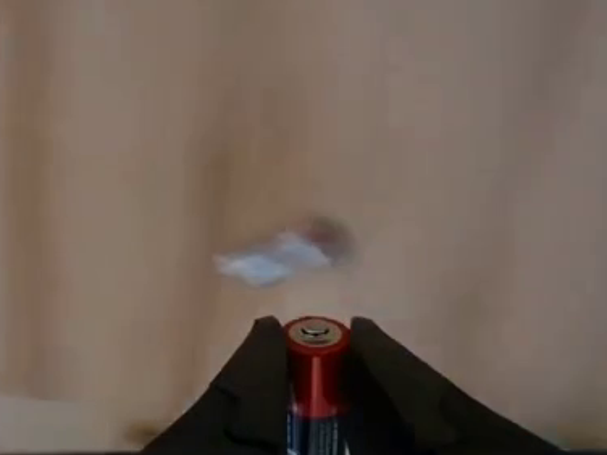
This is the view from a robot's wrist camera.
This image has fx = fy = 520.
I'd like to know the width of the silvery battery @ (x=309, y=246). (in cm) 2.0
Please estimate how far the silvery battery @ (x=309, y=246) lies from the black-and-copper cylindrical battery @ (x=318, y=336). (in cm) 13.7
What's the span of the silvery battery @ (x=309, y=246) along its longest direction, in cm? 5.6
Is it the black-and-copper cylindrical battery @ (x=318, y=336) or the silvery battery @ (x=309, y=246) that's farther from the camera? silvery battery
